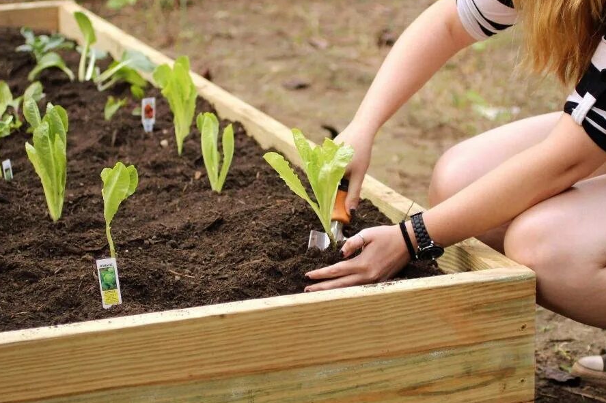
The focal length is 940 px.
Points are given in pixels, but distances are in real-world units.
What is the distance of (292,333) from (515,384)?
454 mm

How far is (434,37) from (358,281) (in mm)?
759

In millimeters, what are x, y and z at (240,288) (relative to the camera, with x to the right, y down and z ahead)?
(-120, 168, 1827)

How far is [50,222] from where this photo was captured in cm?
220

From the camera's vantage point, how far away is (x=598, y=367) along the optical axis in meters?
2.31

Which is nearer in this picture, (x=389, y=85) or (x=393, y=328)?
(x=393, y=328)

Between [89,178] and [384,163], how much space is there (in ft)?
4.41

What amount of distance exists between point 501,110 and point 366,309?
2.59 metres

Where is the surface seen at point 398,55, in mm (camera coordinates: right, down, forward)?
(233, -356, 2283)

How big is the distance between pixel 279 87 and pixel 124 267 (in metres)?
2.52

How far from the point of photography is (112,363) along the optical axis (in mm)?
1545

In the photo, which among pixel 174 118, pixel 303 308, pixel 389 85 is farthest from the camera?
pixel 174 118

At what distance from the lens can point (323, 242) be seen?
200 cm

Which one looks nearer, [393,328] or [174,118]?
[393,328]

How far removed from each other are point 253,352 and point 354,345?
18 cm

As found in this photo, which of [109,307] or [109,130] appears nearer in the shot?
[109,307]

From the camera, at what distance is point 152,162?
2.63 metres

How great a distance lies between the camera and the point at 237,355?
5.22 ft

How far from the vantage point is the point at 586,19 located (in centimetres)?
179

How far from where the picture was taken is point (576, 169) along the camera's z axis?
179 centimetres

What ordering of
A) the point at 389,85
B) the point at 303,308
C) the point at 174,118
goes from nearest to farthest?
the point at 303,308 → the point at 389,85 → the point at 174,118

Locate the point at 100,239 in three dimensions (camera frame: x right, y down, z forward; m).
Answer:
(-0.45, 0.08, 2.09)

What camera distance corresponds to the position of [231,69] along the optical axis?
14.9 ft
